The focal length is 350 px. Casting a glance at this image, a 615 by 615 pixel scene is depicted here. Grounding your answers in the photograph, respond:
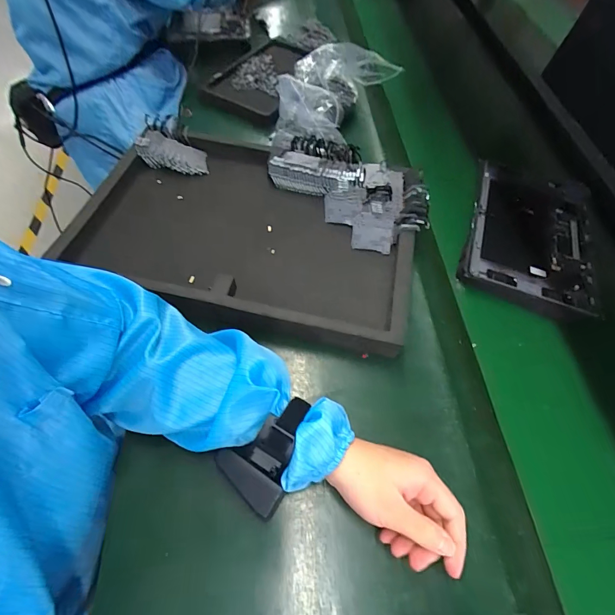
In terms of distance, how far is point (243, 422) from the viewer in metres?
0.300

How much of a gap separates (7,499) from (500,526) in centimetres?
40.4

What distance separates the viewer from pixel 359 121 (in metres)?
0.667

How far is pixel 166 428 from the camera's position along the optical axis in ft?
1.041

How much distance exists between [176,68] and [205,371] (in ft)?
2.381

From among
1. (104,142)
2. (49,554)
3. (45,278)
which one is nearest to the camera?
(45,278)

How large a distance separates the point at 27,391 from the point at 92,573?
8.67 inches

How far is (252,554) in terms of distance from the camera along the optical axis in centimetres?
31.8

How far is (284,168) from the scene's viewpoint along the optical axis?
0.505 metres

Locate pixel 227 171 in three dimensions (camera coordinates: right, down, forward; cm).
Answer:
(-12.2, -20.7, 53.8)

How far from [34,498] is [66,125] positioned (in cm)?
80.6

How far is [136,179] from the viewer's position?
527 mm

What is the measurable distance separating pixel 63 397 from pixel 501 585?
390 mm

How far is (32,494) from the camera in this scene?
263 millimetres

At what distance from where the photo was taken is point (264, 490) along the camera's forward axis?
308 millimetres

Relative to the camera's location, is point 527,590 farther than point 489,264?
No

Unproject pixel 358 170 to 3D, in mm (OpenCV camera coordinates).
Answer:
(74, -196, 505)

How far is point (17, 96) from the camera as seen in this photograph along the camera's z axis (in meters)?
0.803

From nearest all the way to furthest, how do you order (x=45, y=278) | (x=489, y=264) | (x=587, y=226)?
(x=45, y=278) < (x=489, y=264) < (x=587, y=226)

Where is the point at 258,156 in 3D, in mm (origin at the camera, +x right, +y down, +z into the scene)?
(-74, -228, 532)

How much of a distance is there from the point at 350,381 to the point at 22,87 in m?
0.993

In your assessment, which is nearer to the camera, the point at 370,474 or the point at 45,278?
the point at 45,278

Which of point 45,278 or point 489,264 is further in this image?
point 489,264
